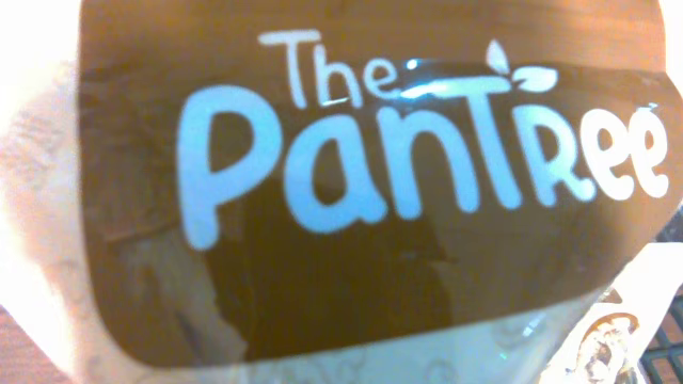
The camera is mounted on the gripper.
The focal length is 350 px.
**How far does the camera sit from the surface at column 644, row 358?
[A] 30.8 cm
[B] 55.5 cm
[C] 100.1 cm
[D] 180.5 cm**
[A] 30.8 cm

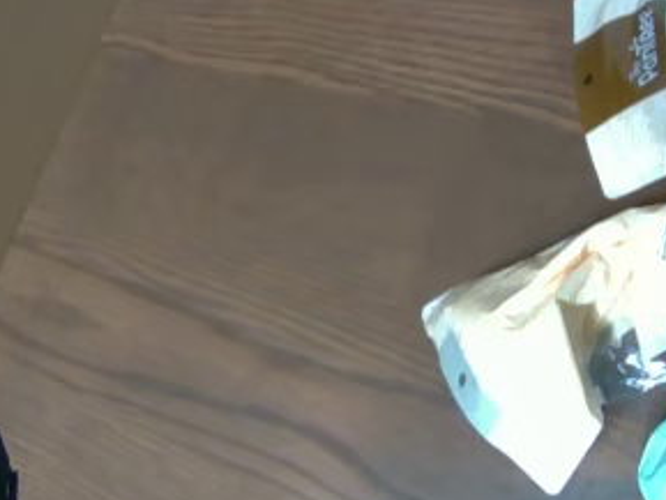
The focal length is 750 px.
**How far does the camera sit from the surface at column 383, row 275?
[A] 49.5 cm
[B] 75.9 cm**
[A] 49.5 cm

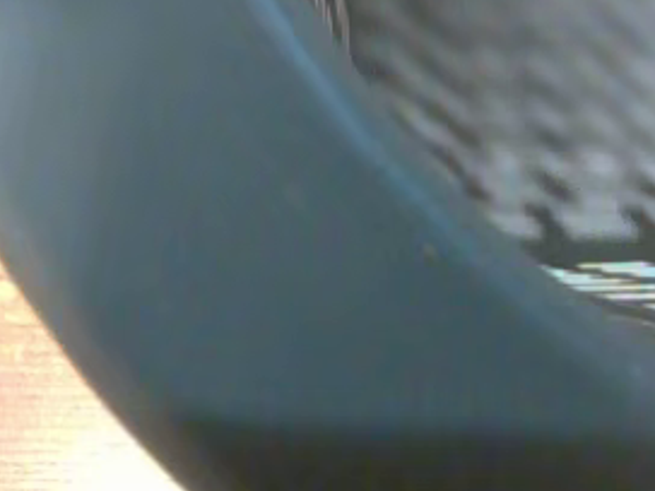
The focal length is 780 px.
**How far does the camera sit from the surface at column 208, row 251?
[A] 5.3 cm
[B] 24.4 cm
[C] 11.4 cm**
[A] 5.3 cm

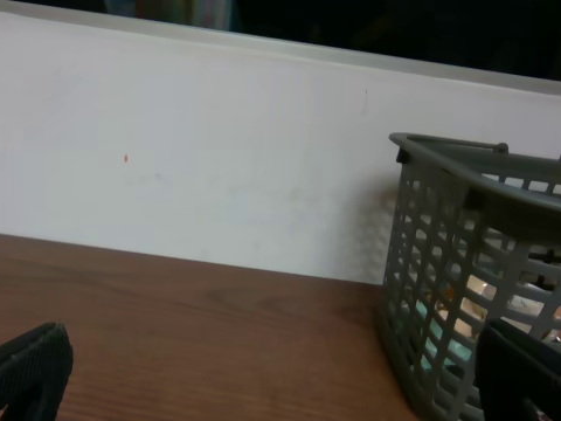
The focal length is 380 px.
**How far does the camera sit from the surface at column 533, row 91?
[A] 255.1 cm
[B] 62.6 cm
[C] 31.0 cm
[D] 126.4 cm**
[B] 62.6 cm

